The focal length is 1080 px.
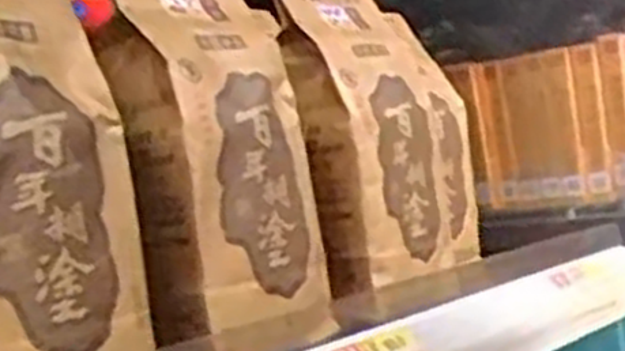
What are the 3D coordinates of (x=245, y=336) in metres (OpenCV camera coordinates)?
(-0.023, 0.055, 0.369)

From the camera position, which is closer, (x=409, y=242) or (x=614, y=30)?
(x=409, y=242)

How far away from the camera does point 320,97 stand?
46.4 cm

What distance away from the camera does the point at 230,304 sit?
363 mm

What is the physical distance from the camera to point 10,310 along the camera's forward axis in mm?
282

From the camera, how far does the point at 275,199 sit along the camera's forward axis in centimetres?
38.4

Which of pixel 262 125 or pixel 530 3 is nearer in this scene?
pixel 262 125

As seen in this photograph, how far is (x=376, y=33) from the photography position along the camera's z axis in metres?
0.485

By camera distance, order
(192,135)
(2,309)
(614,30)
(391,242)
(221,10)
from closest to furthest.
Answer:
(2,309) → (192,135) → (221,10) → (391,242) → (614,30)

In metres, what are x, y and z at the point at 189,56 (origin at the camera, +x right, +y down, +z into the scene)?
(-0.043, -0.041, 0.374)

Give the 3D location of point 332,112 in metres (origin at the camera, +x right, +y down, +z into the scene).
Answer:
(0.008, -0.027, 0.456)

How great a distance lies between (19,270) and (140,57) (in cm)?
11.9

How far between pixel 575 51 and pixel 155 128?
0.351 m

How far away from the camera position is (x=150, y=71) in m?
0.379

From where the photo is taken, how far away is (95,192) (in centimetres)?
30.6

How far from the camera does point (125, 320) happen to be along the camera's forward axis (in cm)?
30.9

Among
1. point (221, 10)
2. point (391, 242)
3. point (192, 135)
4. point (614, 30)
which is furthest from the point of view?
point (614, 30)

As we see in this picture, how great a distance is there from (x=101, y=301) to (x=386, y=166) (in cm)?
17.9

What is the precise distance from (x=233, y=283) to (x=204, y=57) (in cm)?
8.0

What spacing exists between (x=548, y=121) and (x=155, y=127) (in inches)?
13.72

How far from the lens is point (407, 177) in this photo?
1.522 feet

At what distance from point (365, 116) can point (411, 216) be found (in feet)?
0.161

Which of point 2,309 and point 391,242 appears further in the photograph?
point 391,242
